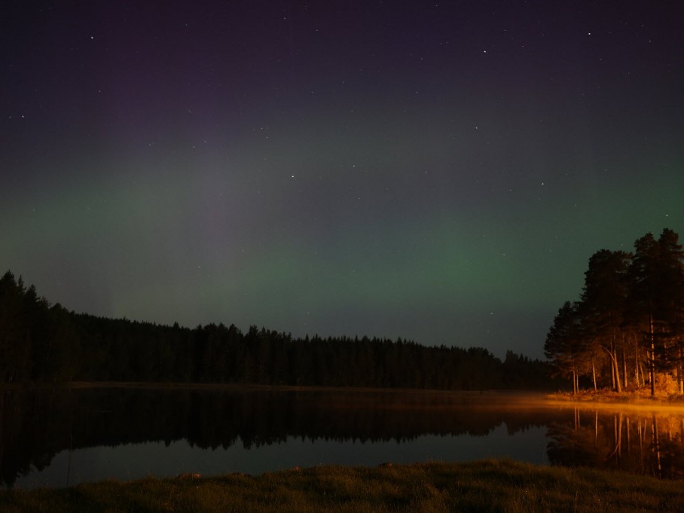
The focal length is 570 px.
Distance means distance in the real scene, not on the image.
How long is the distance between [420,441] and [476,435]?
467 centimetres

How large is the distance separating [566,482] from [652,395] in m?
41.4

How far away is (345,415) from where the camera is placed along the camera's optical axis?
4850 centimetres

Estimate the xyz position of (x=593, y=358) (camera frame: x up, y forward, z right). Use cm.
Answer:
(-1191, 6614, 2952)

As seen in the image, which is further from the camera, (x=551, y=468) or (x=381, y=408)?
(x=381, y=408)

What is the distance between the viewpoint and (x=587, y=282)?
6343cm

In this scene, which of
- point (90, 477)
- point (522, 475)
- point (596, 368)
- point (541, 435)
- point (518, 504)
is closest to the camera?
point (518, 504)

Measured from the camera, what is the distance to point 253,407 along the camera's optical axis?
60.0 meters

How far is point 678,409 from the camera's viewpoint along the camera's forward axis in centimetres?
4279

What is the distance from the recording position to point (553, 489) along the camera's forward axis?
14.5 m

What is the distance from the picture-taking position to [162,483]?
1491cm

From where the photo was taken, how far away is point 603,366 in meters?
75.3

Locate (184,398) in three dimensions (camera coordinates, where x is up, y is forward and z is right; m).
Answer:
(-18.91, 75.86, -21.06)

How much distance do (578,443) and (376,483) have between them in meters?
17.2

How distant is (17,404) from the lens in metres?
52.4

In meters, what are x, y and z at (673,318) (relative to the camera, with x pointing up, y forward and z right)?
(-5.20, 47.52, 27.90)

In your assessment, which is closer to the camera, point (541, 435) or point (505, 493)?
point (505, 493)

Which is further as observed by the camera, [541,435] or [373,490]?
[541,435]

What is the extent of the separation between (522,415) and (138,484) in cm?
3983

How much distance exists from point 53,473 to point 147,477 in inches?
288

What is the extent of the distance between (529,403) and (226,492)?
199 feet

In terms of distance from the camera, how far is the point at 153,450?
27873 mm

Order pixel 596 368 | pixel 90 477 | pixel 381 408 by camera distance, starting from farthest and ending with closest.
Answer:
pixel 596 368
pixel 381 408
pixel 90 477
